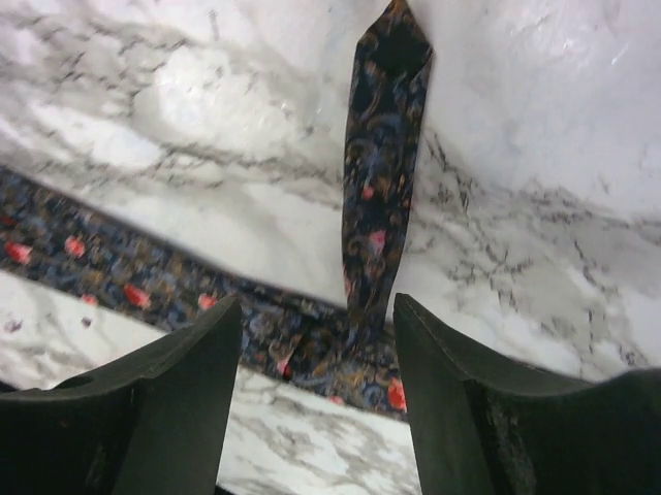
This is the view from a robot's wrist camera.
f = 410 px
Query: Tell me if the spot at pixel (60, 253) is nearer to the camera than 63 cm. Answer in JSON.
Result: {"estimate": true}
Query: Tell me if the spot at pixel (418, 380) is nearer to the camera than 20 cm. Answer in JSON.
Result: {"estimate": true}
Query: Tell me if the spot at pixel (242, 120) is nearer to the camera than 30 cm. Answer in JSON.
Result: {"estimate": true}
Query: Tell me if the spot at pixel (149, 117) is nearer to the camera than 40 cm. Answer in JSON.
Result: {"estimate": true}
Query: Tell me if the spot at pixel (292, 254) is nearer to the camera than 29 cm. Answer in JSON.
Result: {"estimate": true}
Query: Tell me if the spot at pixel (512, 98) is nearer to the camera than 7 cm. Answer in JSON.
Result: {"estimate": false}
